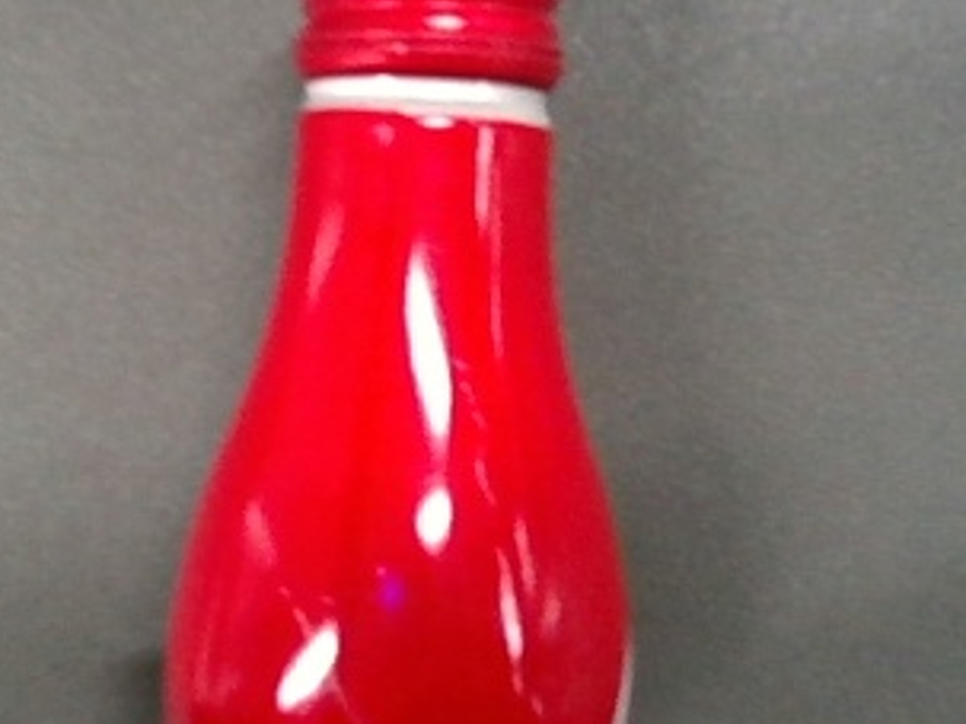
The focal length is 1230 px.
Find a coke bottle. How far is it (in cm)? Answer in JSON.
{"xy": [400, 518], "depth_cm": 11.7}
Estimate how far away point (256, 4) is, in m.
0.16
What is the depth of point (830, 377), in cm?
15.4
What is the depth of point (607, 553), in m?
0.13
